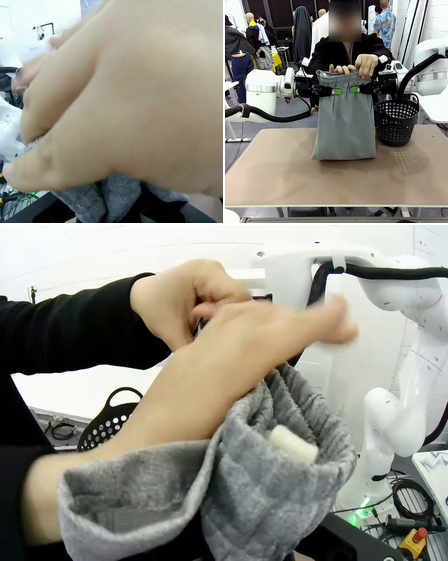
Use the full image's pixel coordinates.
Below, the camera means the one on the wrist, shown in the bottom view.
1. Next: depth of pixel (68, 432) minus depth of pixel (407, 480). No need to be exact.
1.2m.
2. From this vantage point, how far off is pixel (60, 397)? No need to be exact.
1.1m.
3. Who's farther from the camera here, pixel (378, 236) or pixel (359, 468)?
Pixel (378, 236).
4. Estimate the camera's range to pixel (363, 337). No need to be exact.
1.6m.
